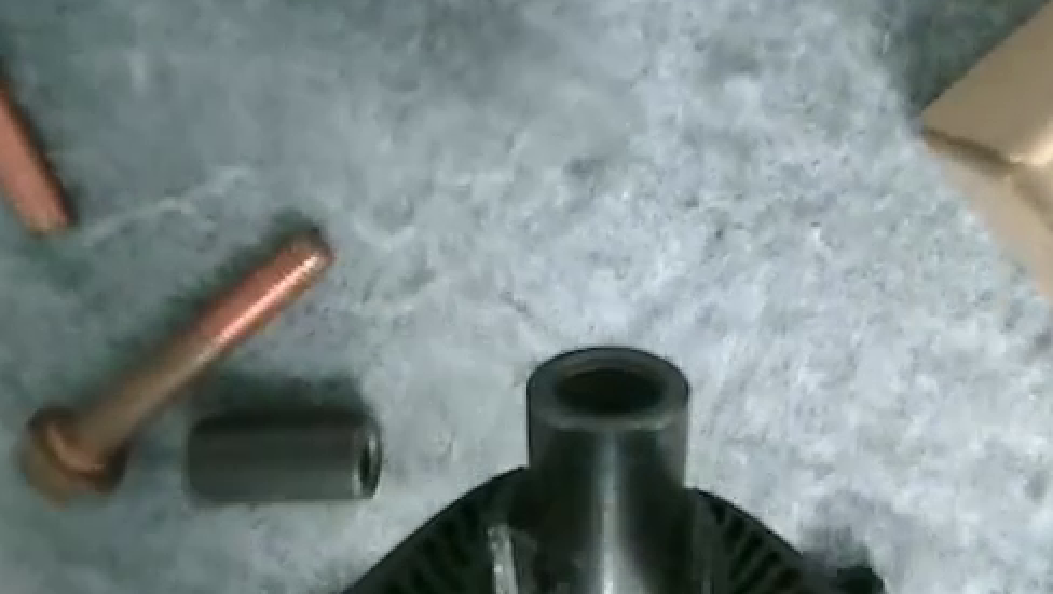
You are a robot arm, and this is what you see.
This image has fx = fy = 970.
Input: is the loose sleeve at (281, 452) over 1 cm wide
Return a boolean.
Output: true
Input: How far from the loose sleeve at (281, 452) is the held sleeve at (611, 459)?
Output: roughly 10.8 cm
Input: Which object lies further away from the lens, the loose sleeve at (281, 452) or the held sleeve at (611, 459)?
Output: the loose sleeve
